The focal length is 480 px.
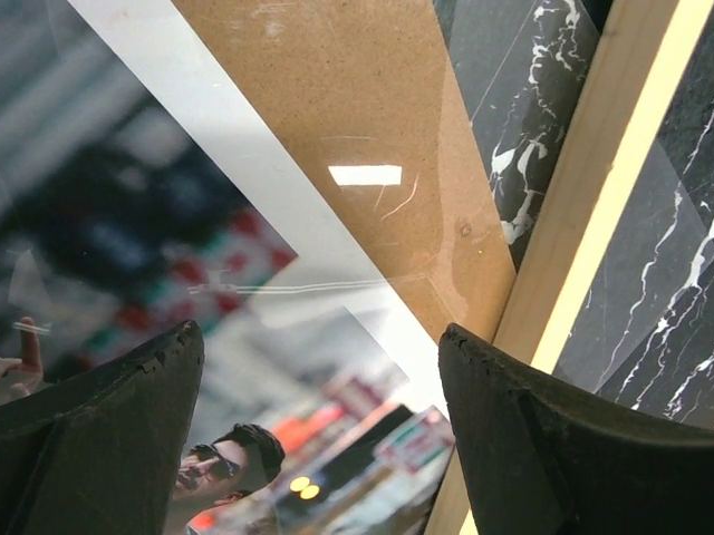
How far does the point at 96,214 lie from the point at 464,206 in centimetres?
11.5

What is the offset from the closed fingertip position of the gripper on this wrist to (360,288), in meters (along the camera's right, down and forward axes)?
(0.013, -0.012, 0.016)

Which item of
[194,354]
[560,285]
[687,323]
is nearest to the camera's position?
[194,354]

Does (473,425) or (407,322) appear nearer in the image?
(473,425)

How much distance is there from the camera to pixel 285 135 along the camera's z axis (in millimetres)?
129

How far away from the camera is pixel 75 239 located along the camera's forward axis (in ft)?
0.387

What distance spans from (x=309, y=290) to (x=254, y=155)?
0.048 m

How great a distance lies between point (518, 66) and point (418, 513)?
22.1 centimetres

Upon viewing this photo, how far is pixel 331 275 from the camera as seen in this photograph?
157 mm

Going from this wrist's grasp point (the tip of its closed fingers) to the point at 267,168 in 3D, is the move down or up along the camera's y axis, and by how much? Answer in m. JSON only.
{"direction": "up", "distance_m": 0.046}

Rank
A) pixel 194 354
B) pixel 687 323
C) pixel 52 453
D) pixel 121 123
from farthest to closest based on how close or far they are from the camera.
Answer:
pixel 687 323, pixel 194 354, pixel 121 123, pixel 52 453

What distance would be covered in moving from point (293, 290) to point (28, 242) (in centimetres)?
7.4

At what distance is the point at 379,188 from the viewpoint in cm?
15.0

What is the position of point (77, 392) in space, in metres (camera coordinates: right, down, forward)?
(-0.051, 0.023, 0.085)

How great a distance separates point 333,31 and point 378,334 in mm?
103

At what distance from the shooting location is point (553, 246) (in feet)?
0.587

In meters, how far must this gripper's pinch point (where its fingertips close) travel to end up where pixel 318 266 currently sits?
0.020

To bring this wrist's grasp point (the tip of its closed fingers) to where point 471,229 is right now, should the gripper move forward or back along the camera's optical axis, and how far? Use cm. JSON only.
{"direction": "forward", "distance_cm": 2.6}

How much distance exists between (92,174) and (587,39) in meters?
0.154

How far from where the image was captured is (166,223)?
12.6 centimetres

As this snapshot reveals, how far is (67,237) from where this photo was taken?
0.117 m

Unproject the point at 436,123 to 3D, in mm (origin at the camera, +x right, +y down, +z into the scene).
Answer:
(24, -44, 148)

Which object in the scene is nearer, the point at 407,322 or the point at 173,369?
the point at 173,369

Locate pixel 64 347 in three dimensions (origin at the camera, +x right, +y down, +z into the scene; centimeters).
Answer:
(-8.3, 2.3, 13.1)

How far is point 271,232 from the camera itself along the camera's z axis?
0.141 m

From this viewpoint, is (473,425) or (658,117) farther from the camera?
(658,117)

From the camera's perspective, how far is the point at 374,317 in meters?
0.174
